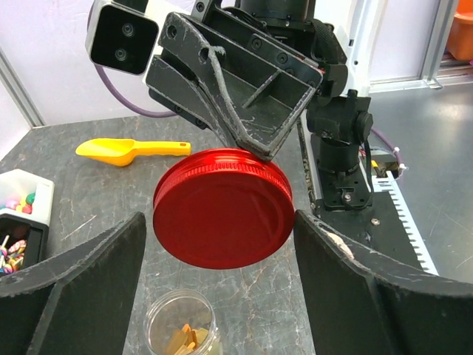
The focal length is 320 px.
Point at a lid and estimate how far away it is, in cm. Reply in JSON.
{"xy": [222, 221], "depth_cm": 13.9}
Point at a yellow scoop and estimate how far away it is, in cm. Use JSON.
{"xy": [116, 151], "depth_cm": 63.2}
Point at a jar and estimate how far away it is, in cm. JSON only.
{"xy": [181, 308], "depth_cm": 31.0}
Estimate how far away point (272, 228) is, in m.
0.145
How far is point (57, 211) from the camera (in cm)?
58.6
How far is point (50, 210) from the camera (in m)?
0.558
